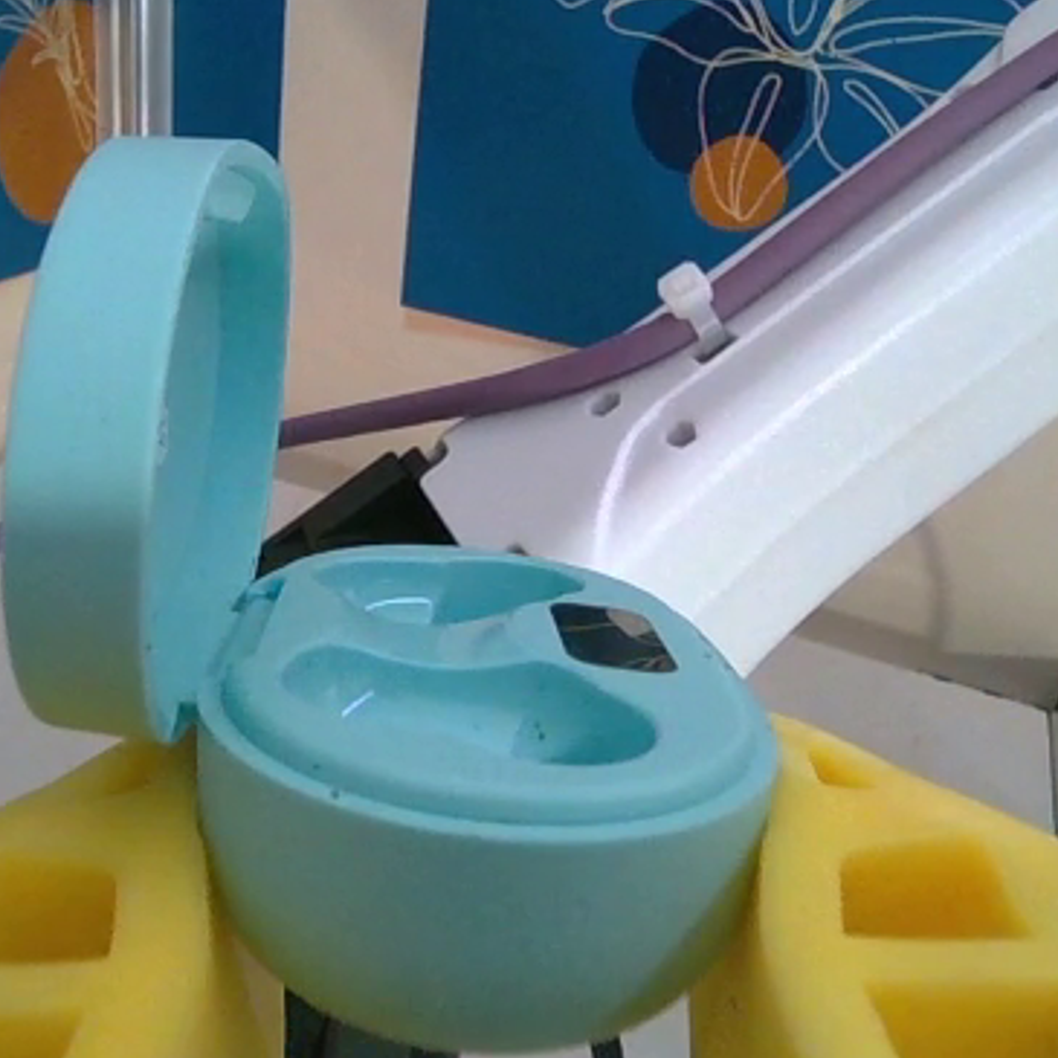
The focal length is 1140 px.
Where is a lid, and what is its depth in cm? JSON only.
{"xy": [137, 473], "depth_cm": 6.9}
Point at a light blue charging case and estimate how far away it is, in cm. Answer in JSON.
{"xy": [485, 798], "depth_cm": 6.6}
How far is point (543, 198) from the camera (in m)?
0.779
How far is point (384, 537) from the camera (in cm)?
22.0
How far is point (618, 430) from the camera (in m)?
0.202
